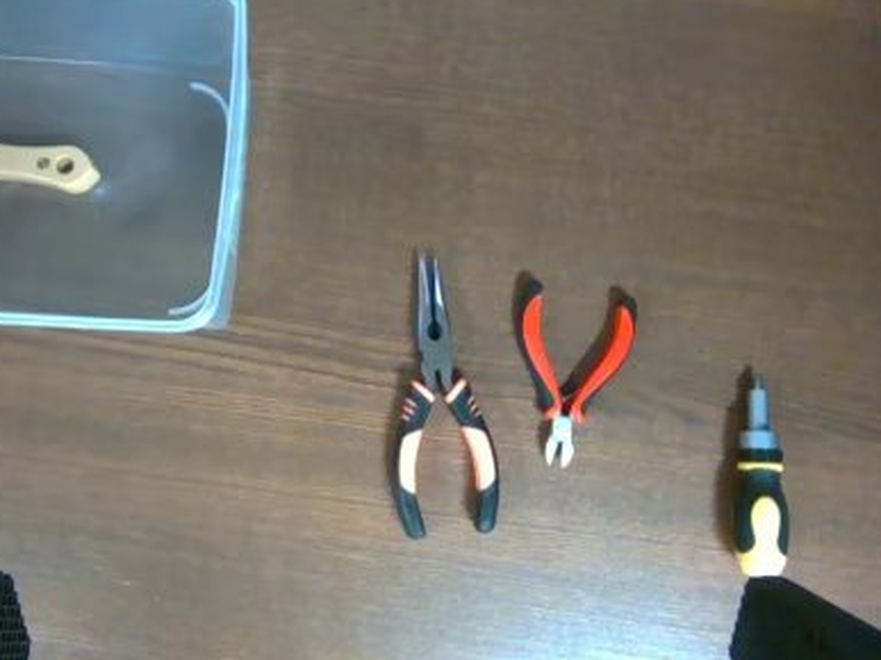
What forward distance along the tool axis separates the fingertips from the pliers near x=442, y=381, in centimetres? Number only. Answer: 32.1
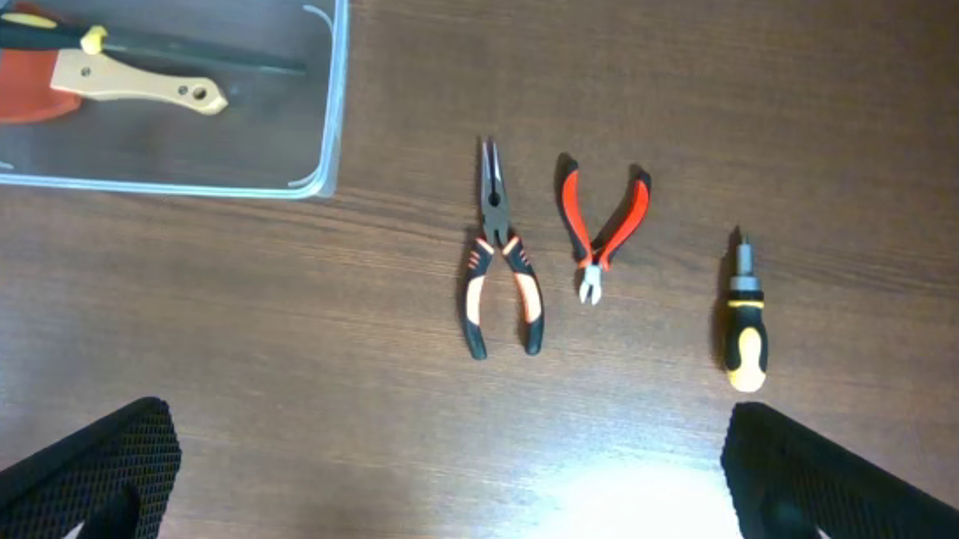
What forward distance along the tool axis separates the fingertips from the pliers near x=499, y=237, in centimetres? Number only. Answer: 32.3
